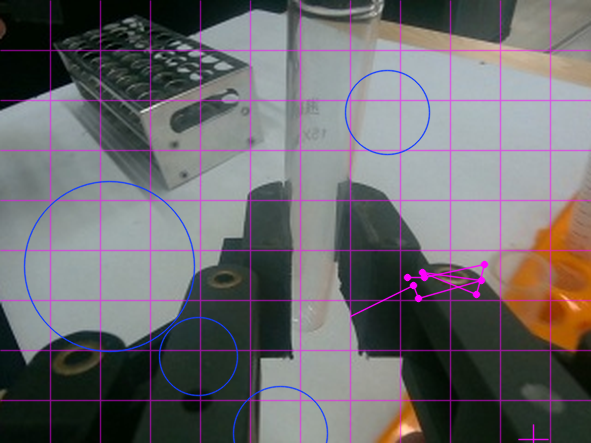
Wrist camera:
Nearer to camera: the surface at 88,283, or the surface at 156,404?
The surface at 156,404.
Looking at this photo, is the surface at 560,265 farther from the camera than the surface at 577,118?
No.
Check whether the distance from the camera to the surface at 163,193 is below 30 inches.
Yes.
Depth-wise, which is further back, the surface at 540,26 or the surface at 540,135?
The surface at 540,26.
